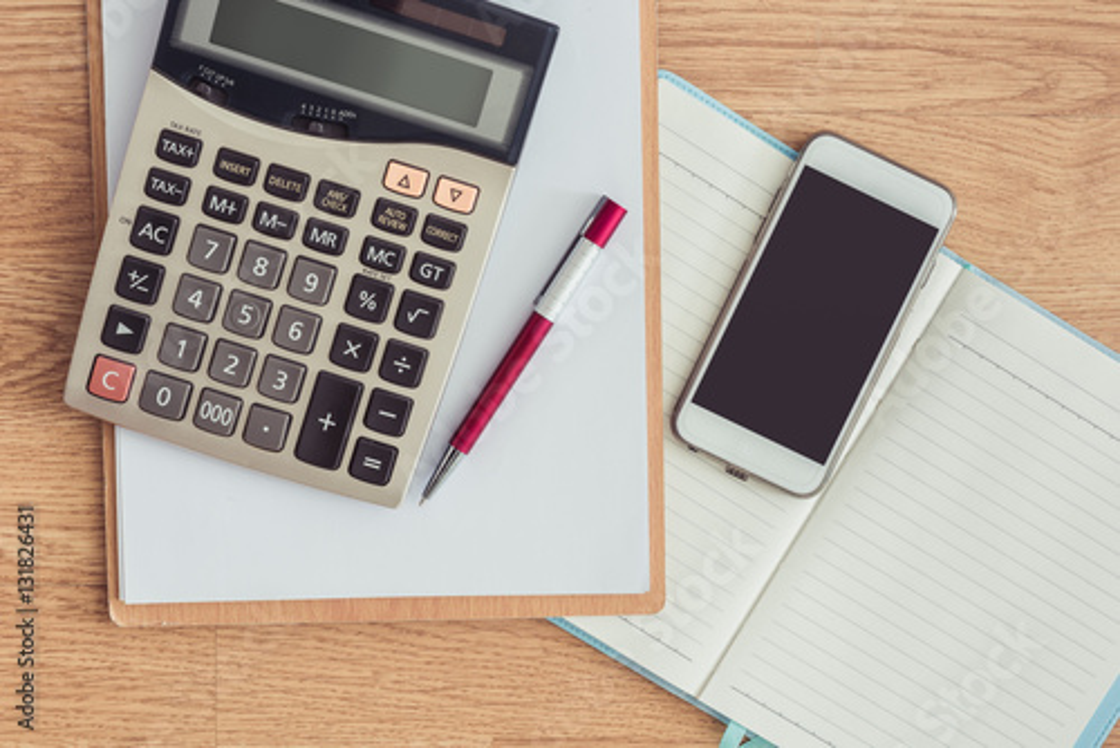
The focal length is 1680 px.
The distance from the spot at 162,390 to the red pen seen at 532,334 is 5.6 inches.
The picture puts the smartphone seen at 812,316 at a depth of 26.5 inches.
In camera coordinates, the red pen seen at 532,334 has a depth of 25.9 inches.
